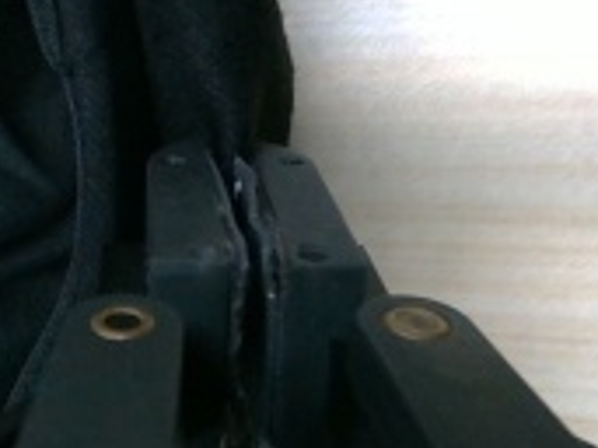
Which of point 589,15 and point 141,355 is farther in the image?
point 589,15

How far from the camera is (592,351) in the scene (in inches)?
5.61

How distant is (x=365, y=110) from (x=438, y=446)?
9.5cm

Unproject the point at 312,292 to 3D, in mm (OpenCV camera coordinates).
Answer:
(1, 7, 79)

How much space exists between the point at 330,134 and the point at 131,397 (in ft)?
0.310

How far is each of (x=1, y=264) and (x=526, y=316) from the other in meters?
0.091

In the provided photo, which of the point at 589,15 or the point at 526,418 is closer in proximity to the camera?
the point at 526,418

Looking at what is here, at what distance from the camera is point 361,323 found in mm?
75

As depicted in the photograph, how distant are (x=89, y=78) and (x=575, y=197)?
0.089 metres

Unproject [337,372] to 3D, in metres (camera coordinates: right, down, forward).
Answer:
(0.003, 0.015, 0.081)

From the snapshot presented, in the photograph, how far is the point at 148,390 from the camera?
0.206 feet

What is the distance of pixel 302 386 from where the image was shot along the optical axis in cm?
8.2

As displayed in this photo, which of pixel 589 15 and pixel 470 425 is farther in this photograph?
pixel 589 15

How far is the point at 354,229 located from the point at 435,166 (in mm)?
19

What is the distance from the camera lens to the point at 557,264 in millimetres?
144

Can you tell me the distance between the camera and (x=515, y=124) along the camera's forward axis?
0.472ft

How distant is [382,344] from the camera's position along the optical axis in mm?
72

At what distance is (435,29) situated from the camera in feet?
0.477

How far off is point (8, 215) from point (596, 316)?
0.329 feet

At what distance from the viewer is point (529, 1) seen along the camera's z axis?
143 mm

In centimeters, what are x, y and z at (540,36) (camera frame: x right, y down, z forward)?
(4.2, -3.4, 14.3)
